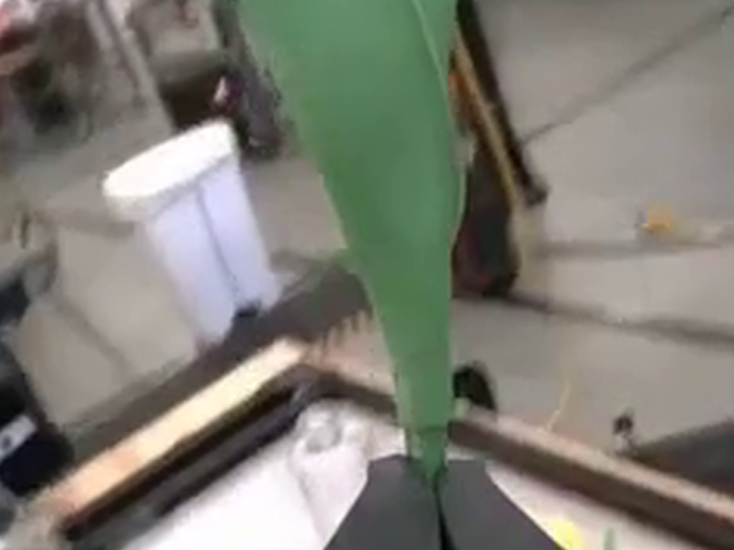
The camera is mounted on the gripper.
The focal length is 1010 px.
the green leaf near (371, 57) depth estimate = 0.10 meters.
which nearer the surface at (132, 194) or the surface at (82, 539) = The surface at (82, 539).
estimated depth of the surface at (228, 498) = 0.87 meters.
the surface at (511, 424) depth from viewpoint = 0.81 meters.
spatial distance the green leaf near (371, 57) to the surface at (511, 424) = 0.73 meters.
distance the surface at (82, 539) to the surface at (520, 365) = 2.15 meters.
